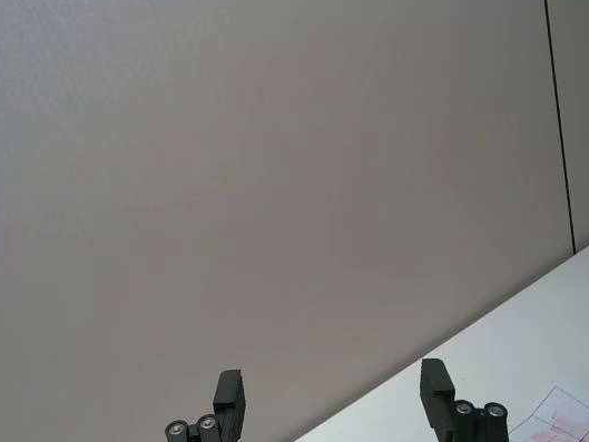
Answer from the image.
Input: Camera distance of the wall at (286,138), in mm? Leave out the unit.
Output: 351
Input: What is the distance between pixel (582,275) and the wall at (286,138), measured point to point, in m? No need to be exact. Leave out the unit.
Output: 0.39
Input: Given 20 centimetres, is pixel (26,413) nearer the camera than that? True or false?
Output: false
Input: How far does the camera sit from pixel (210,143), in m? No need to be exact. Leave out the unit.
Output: 0.32
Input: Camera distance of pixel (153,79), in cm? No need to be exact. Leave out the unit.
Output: 30
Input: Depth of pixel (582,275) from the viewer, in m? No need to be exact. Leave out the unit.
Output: 0.50
